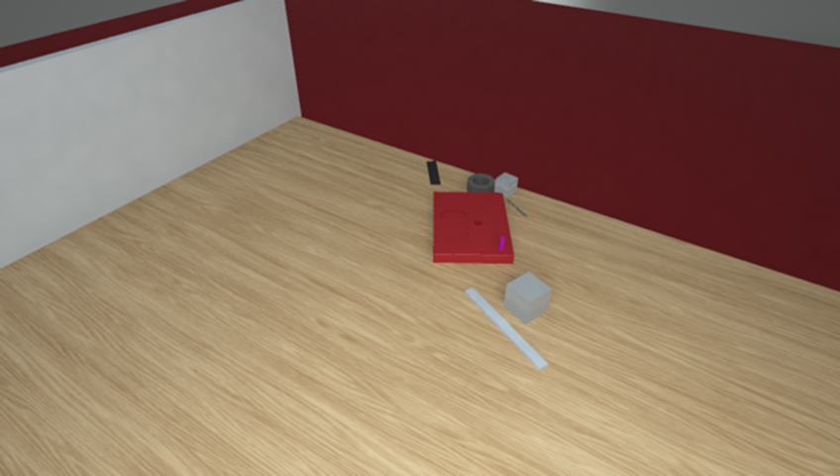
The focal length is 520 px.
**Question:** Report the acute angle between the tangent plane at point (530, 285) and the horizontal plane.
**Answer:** 0 degrees

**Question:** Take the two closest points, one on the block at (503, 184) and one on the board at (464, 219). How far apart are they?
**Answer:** 1.5 cm

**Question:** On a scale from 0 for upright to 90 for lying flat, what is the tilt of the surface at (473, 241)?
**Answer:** 90 degrees

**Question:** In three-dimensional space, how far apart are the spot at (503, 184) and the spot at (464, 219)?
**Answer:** 12.3 cm

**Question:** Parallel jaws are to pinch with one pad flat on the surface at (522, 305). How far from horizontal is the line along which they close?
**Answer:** 0 degrees

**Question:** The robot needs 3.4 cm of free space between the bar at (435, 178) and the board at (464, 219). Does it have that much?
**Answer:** yes

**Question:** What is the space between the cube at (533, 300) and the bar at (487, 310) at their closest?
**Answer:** 1.7 cm

